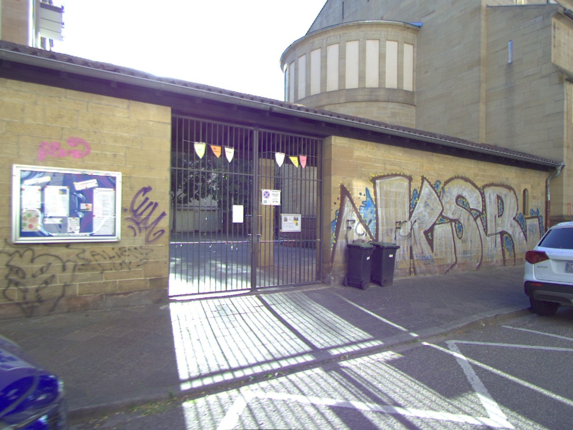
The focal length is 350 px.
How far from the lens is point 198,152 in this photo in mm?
6247

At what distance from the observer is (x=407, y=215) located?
30.0ft

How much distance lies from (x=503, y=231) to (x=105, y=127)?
467 inches

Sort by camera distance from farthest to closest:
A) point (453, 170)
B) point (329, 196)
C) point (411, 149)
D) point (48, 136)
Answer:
point (453, 170), point (411, 149), point (329, 196), point (48, 136)

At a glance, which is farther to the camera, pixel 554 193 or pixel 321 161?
pixel 554 193

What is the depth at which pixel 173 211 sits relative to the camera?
33.1 metres

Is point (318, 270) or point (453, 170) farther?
point (453, 170)

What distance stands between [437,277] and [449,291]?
5.34 ft

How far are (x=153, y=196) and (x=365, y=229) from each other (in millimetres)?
4852

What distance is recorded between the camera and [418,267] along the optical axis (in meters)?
9.36

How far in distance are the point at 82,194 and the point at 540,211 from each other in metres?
14.3

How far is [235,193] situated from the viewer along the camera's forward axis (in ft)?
95.1

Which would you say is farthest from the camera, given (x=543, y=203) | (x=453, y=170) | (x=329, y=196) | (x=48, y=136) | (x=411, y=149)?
(x=543, y=203)

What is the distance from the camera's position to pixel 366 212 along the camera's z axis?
832cm

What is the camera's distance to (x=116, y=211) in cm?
530

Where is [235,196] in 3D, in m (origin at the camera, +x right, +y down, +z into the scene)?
(-4.18, -1.43, 28.34)

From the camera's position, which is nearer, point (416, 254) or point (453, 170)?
point (416, 254)

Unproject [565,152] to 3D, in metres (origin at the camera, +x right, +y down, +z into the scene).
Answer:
(10.07, -2.16, 13.28)

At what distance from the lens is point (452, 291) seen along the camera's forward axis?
7175 millimetres

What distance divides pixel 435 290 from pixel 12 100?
783cm

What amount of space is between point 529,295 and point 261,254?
6552mm

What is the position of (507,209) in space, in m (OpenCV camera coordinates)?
(7.21, -0.18, 11.90)

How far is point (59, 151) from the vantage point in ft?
16.1
